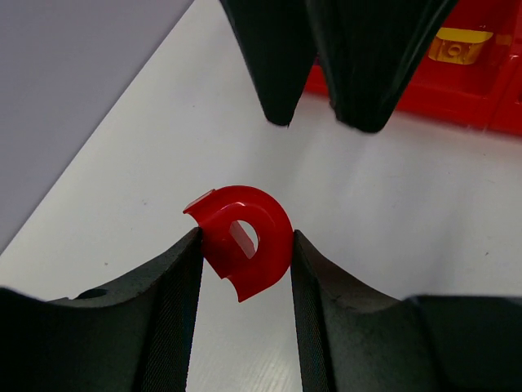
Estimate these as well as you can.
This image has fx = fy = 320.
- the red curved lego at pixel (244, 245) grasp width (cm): 4
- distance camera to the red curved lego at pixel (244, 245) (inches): 6
